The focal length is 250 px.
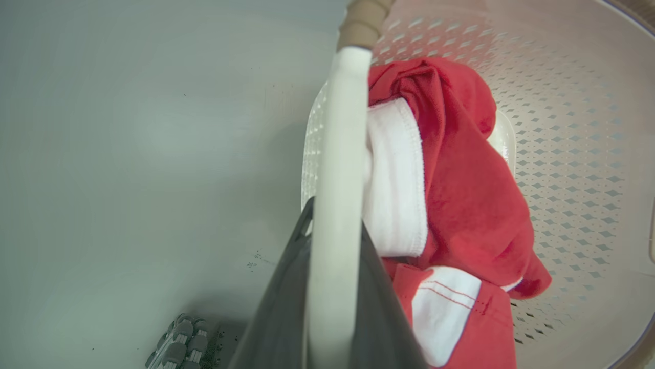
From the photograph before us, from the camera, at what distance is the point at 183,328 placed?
35.8 cm

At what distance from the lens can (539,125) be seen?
234 millimetres

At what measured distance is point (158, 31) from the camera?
287 mm

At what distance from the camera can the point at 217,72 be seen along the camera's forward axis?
0.317 metres
